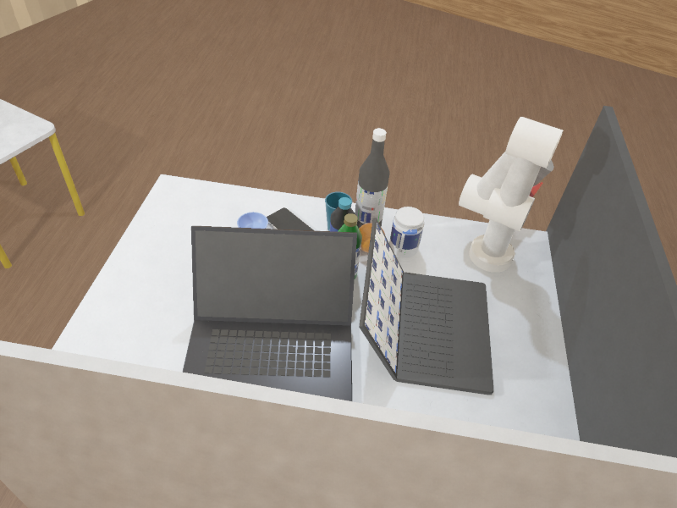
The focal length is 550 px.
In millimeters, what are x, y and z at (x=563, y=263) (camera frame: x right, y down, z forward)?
(556, 24, 1357)

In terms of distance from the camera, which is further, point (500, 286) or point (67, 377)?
point (500, 286)

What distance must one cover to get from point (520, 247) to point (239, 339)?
78.5 cm

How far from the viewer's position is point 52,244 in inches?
92.17

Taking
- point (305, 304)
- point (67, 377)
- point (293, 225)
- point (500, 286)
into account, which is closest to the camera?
point (67, 377)

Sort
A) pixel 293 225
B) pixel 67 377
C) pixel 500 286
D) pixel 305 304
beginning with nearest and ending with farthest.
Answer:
pixel 67 377 → pixel 305 304 → pixel 500 286 → pixel 293 225

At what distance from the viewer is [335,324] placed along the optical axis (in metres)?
1.25

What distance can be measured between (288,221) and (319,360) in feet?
1.47

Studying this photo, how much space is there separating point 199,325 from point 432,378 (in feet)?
1.72

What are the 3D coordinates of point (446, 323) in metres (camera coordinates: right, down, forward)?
(0.250, 0.160, 1.269)

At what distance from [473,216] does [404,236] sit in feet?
4.45

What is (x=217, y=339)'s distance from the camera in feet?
3.94

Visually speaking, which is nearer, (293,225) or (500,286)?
(500,286)

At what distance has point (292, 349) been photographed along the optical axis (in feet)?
3.92

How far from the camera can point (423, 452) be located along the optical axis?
0.71 metres

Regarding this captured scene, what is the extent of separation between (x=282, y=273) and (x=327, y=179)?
5.253 feet

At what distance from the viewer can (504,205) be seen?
4.199 feet

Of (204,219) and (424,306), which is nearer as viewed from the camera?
(424,306)

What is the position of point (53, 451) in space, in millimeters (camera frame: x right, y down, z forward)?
(-481, 334, 926)

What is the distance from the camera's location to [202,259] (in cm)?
119.1

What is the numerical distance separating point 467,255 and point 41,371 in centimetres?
103.8

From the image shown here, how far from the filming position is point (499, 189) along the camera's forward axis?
1.30 metres

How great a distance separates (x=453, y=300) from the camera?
131.9cm
